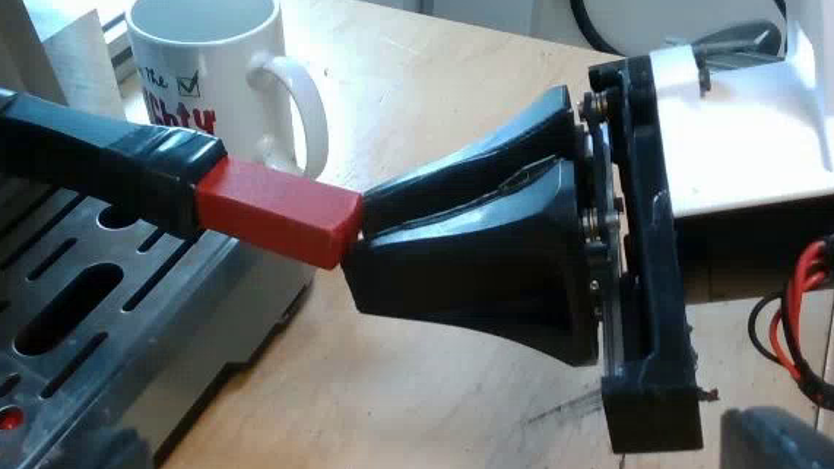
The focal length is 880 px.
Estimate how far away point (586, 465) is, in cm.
37.7
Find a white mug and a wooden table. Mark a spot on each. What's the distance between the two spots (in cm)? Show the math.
White mug: at (213, 62), depth ≈ 45.2 cm
Wooden table: at (418, 427), depth ≈ 39.0 cm
Gap across the image ≈ 20.5 cm
Depth gap = 45.2 − 39.0 = 6.2 cm
Straight-line distance = √(gap across the image² + depth gap²) = √(20.5² + 6.2²) = 21.4 cm
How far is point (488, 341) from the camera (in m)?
0.43
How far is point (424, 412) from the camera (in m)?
0.40
